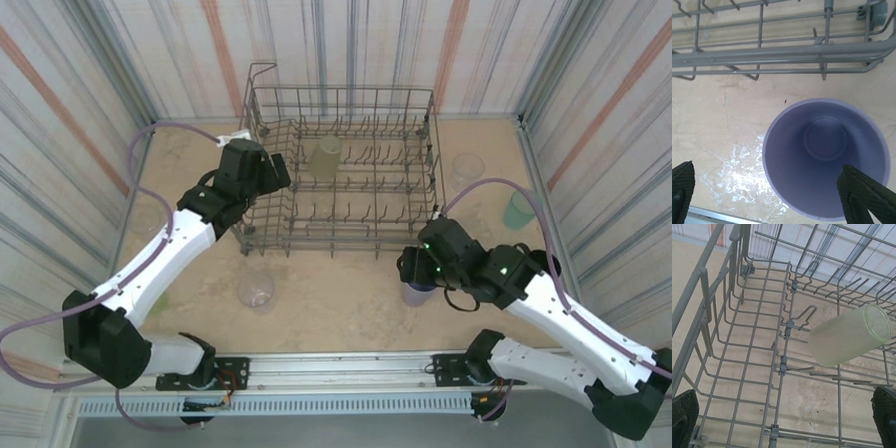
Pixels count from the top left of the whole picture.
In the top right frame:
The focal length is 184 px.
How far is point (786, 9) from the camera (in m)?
0.276
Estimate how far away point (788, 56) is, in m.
0.126
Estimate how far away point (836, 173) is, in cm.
20.8
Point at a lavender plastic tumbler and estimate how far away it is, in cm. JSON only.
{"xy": [824, 156], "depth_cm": 25.0}
